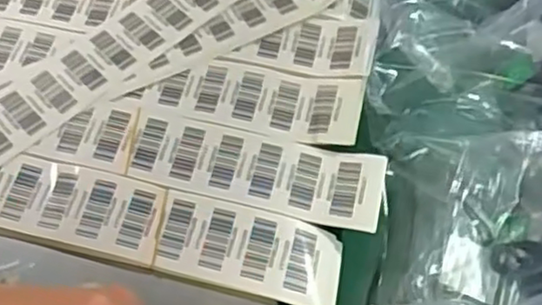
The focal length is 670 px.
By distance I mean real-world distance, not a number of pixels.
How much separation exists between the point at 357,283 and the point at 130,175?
15.7 centimetres

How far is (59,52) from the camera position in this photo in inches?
18.10

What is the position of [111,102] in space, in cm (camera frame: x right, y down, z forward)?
(-10.6, -3.3, 44.1)

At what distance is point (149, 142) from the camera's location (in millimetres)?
426

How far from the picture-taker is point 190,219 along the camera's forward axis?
1.318 feet

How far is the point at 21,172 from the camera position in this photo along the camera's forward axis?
41.1cm

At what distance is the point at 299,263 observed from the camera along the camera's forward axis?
1.286 feet

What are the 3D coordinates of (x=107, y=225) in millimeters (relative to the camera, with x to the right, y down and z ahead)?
(-98, 44, 395)

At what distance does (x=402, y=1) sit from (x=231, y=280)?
22.6 centimetres

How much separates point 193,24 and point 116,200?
14.7 centimetres

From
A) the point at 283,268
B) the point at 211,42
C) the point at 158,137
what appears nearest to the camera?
the point at 283,268

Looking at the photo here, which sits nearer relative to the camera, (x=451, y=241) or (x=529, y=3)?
(x=451, y=241)

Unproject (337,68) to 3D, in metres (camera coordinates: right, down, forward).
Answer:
(0.044, -0.057, 0.461)

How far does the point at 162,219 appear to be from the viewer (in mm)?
400

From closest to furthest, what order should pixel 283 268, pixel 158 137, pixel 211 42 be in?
pixel 283 268 → pixel 158 137 → pixel 211 42

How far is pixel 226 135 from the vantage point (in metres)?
0.43

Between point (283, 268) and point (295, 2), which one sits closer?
point (283, 268)

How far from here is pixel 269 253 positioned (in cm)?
39.1

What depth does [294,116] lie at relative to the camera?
0.44 metres

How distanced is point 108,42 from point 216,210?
0.499ft

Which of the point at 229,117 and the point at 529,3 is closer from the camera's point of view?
the point at 229,117

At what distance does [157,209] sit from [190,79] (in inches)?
3.95

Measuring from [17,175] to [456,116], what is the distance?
285 millimetres
